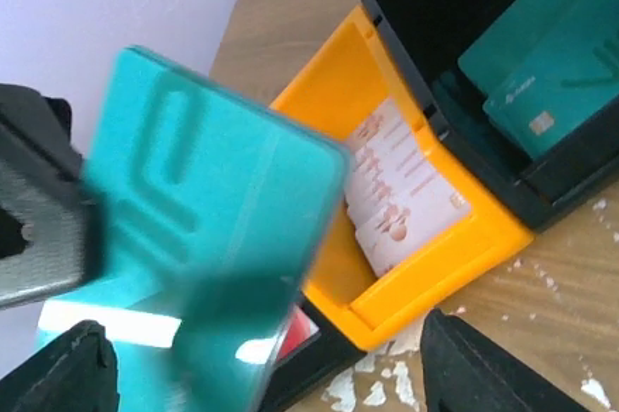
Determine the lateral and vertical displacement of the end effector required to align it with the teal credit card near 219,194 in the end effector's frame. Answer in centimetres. Left by 0.8 centimetres and up by 2.6 centimetres.
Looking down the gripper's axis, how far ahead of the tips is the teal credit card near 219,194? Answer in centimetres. Approx. 0.8 centimetres.
